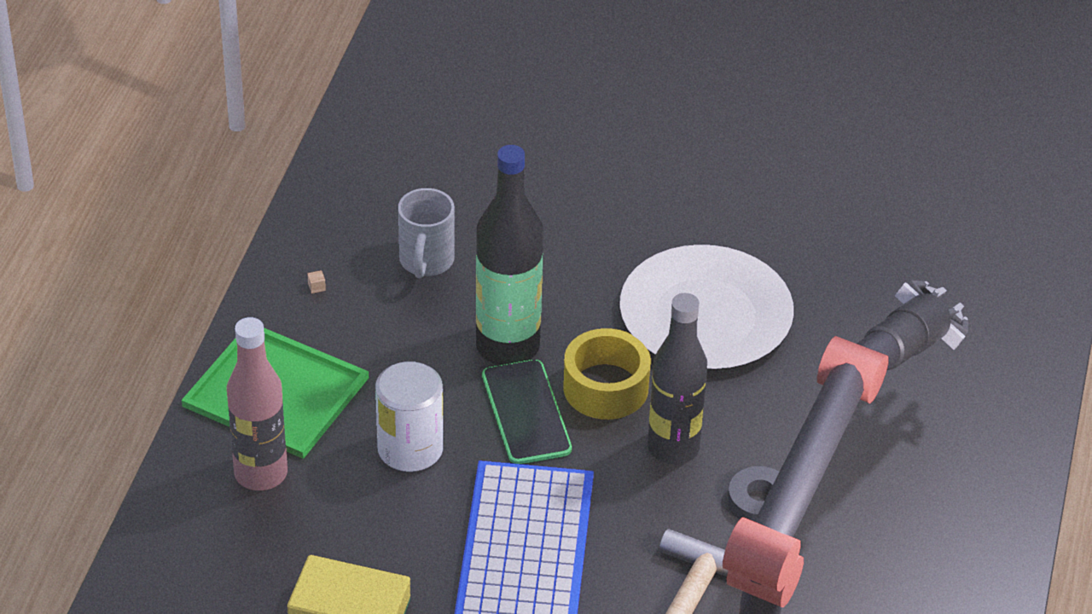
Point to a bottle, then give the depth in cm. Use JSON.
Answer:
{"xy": [256, 412], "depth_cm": 294.8}

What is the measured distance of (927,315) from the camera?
301.6cm

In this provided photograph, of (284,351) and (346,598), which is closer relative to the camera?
(346,598)

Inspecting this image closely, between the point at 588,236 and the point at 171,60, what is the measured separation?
168.5 centimetres

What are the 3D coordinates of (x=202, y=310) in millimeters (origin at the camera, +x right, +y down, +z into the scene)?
(-555, 6, 4388)

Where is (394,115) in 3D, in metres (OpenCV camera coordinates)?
(-0.195, -0.246, 3.491)

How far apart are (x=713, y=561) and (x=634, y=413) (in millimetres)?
252

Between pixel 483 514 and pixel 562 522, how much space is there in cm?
8.8

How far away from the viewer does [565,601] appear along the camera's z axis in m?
2.917

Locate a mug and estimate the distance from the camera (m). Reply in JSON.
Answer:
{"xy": [426, 232], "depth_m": 3.234}

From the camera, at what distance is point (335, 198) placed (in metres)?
3.379

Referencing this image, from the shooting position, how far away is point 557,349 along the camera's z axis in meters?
3.204

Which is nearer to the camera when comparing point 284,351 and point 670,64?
point 284,351

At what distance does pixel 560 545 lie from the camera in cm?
297.6

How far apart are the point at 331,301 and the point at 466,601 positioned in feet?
1.634

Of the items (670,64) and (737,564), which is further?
(670,64)

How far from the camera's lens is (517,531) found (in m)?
2.985

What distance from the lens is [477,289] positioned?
3.131 meters

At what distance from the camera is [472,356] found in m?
3.193
